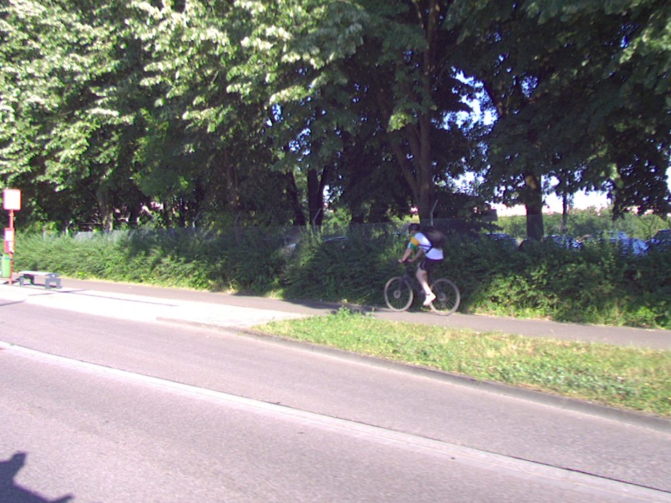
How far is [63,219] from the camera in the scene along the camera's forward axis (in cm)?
3143

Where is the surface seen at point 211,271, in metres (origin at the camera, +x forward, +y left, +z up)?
(18.55, 3.55, -0.57)

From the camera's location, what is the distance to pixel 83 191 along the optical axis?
33.7 metres

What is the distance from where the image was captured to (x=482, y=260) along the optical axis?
13.0m

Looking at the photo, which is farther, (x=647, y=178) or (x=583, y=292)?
(x=647, y=178)

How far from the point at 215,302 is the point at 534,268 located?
7155 millimetres

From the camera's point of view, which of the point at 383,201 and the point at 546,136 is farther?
the point at 383,201

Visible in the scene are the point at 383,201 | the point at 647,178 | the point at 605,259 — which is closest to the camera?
the point at 605,259

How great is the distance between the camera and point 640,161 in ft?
53.2

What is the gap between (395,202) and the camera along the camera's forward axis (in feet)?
58.7

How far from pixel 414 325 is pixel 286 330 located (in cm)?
213

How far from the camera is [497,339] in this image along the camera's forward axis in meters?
9.40

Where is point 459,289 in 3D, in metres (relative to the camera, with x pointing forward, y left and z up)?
(12.09, -2.32, -0.69)

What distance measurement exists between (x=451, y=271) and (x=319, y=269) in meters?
4.68

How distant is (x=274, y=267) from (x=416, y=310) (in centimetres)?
611

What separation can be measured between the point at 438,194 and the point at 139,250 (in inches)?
393

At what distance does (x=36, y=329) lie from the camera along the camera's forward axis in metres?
11.9

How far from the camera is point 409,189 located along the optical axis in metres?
19.7

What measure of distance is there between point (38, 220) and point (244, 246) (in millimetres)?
18784

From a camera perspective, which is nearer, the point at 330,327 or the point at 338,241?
the point at 330,327

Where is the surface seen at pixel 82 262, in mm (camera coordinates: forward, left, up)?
(23847, 9302, -401)

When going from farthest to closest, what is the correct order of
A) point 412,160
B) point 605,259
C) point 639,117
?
1. point 412,160
2. point 639,117
3. point 605,259

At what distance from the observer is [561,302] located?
39.0ft
